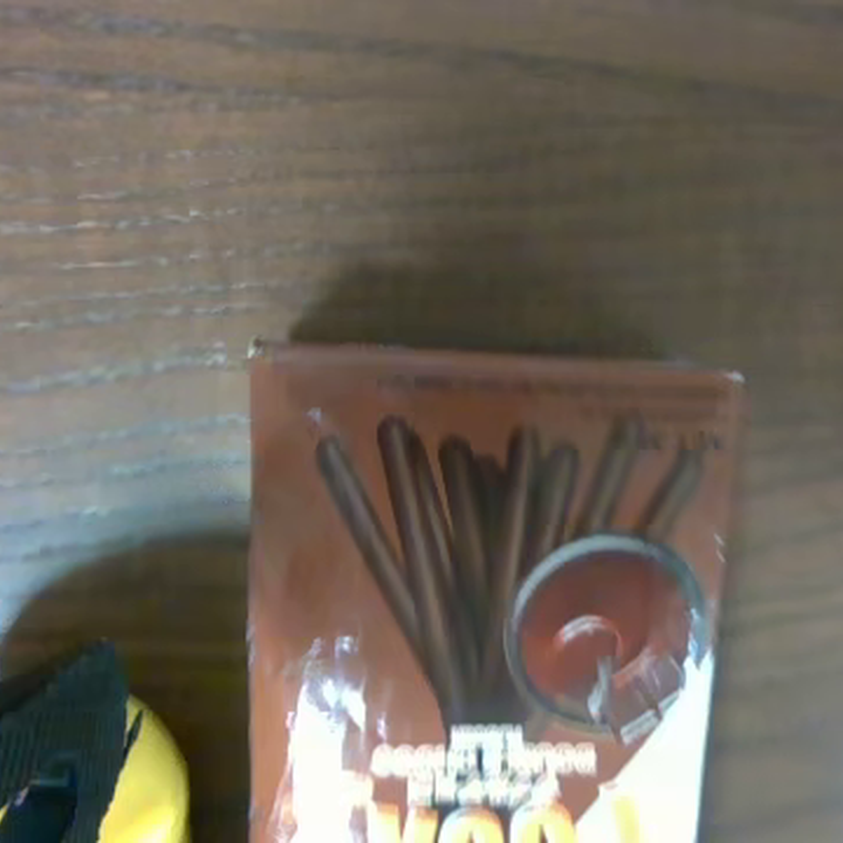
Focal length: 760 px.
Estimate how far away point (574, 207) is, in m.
0.140
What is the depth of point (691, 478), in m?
0.121
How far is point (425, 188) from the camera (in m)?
0.139
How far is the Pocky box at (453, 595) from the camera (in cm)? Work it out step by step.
Physical span ~ 7.4 cm
Opposite edges: (249, 594), (717, 598)
Span in pixels = sqrt((717 - 249)**2 + (598 - 594)**2) = 468 px
Depth = focal length * physical span / span in pixels = 760 * 7.4 / 468 = 12.0 cm
